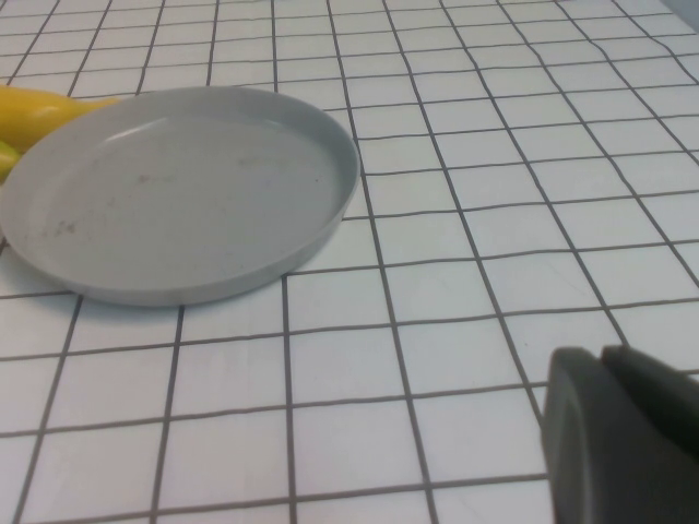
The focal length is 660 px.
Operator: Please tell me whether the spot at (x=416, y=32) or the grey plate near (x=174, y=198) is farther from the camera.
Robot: spot at (x=416, y=32)
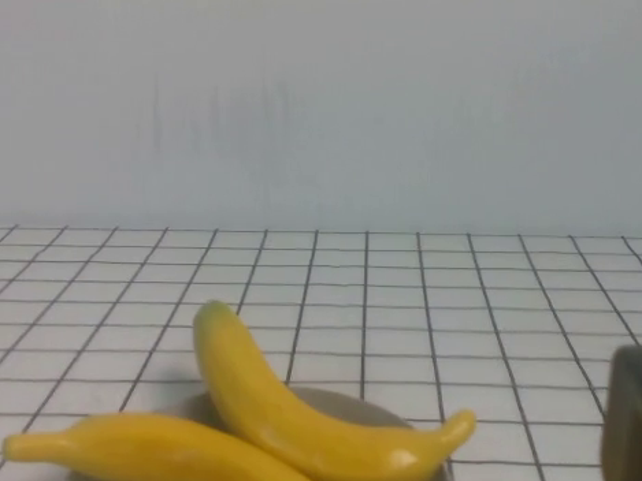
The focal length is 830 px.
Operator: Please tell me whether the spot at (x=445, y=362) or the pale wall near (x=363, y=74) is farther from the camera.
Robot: pale wall near (x=363, y=74)
